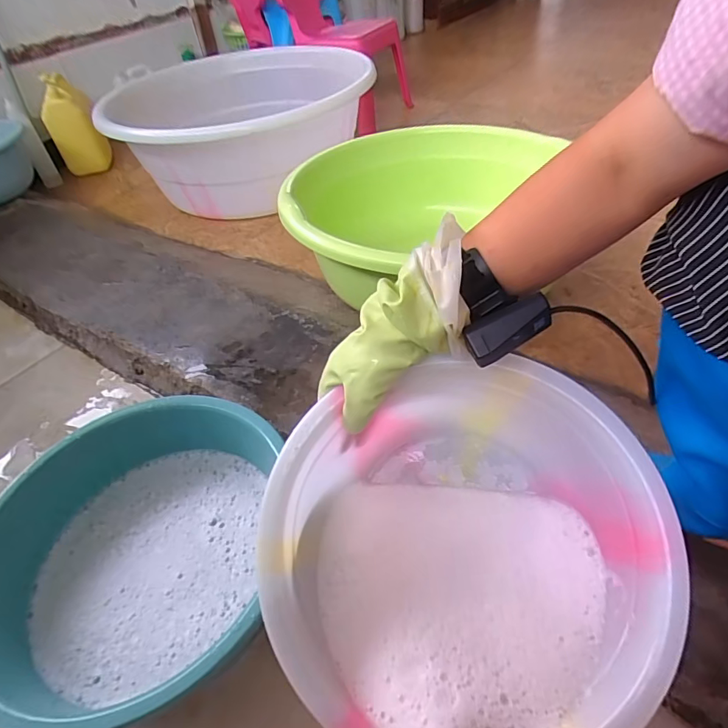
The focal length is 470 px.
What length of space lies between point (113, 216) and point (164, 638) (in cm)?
121.4

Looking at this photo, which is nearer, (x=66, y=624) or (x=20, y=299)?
(x=66, y=624)

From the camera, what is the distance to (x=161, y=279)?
984mm

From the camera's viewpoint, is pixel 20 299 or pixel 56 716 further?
pixel 20 299

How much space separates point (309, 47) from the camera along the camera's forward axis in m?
1.496

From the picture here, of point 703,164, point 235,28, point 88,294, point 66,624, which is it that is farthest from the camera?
point 235,28

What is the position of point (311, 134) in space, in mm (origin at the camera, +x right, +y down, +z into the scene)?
(-124, -549, 1118)

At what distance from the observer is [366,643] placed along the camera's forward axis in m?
0.416

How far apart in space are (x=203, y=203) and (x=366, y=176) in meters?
0.481

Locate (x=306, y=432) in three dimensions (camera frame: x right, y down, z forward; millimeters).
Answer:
(-53, 63, 431)

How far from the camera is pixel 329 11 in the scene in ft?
5.838

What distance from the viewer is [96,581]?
0.522 m

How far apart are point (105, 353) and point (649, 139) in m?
0.875

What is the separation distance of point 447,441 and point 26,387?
0.774 metres

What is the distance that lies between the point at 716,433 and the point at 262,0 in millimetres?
1957

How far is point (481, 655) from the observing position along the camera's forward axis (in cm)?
40.4

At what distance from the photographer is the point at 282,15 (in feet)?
5.242

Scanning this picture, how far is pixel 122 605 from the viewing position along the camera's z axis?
0.502 meters

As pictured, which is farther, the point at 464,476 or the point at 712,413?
the point at 464,476

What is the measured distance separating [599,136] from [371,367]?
0.239 m

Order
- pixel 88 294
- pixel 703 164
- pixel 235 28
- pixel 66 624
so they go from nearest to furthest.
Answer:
pixel 703 164 < pixel 66 624 < pixel 88 294 < pixel 235 28

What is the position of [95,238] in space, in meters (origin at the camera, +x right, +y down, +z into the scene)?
(-0.640, -0.298, 1.116)

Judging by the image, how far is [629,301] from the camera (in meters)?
0.872
